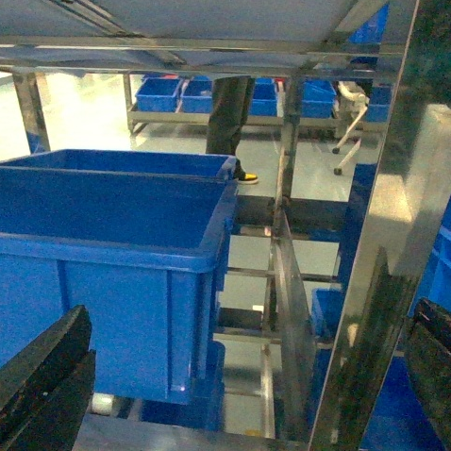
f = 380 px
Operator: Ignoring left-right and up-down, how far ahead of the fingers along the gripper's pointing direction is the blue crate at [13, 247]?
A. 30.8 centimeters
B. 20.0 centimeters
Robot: B
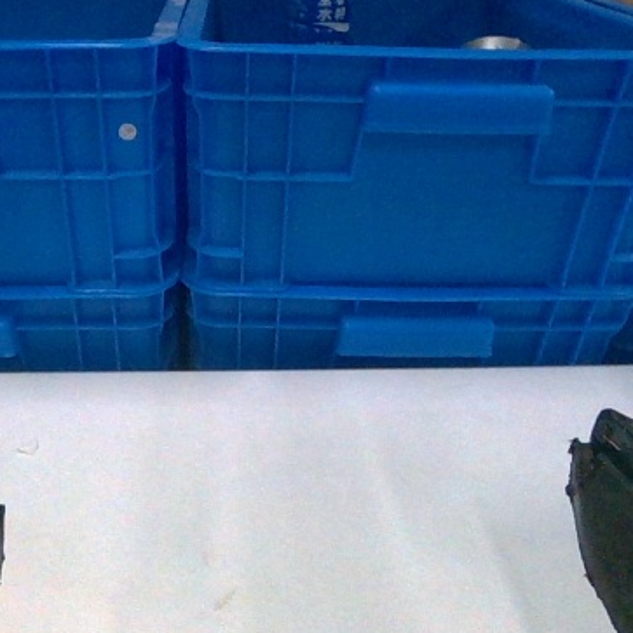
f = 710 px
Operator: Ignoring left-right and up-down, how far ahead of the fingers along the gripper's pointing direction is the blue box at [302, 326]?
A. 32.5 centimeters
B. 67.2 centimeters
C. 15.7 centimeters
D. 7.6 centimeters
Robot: A
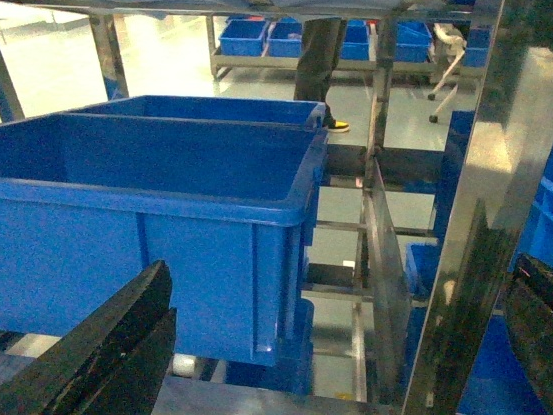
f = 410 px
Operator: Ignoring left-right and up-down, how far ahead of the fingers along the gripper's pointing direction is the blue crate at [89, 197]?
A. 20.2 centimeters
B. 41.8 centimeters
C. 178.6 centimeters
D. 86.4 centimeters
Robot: A
